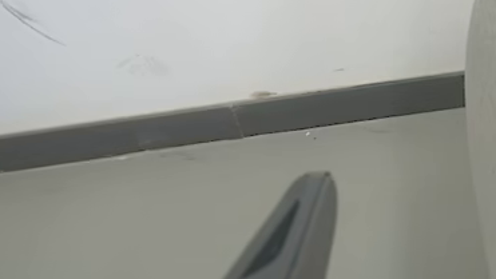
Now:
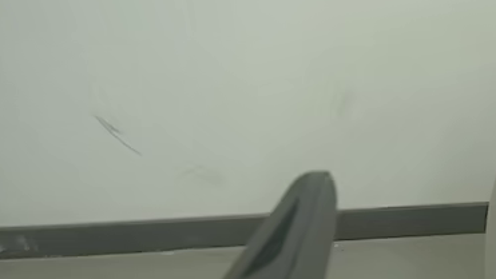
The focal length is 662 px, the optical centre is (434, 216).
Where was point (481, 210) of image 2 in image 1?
[458, 81]
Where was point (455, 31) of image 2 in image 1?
out of view
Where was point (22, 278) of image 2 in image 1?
out of view
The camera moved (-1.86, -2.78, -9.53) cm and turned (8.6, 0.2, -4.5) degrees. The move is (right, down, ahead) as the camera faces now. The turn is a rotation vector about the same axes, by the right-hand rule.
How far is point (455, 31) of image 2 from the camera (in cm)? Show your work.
Match in image 1: out of view, so can't triangulate
Depth by eye ≈ 70.7 cm
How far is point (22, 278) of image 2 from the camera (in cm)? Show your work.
Match in image 1: out of view, so can't triangulate
Depth by eye ≈ 82.3 cm
